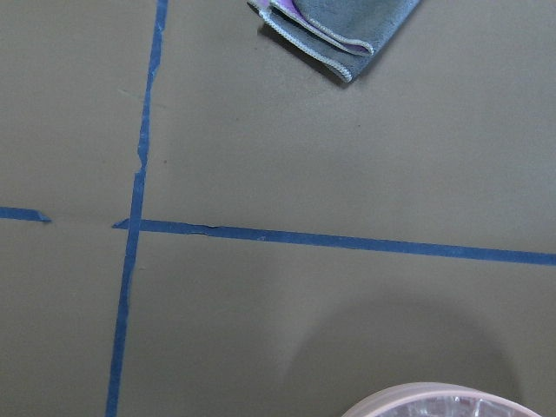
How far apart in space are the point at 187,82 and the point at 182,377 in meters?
0.258

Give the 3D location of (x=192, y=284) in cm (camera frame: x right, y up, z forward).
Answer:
(-7.5, -6.7, 34.7)

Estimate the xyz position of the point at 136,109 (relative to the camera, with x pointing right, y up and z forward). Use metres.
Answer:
(-0.127, 0.087, 0.360)

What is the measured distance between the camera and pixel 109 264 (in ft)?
1.144

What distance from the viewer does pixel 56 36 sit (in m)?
0.366

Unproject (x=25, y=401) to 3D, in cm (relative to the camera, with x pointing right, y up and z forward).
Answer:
(-21.6, -16.6, 34.0)

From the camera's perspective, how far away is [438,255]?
1.138 ft

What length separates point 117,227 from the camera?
1.153 feet

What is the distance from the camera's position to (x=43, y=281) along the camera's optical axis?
348mm

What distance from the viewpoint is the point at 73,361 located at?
0.342 meters

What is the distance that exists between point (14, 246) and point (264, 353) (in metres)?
0.237

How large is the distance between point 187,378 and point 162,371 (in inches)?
0.88

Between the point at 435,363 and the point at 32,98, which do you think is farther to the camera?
the point at 32,98

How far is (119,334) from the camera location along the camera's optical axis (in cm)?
34.4

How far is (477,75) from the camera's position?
35.9cm

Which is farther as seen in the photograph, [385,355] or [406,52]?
[406,52]

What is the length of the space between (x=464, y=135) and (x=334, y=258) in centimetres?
15.9

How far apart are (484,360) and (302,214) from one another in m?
0.197

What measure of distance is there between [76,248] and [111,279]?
0.136 ft

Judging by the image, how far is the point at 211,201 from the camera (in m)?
0.352
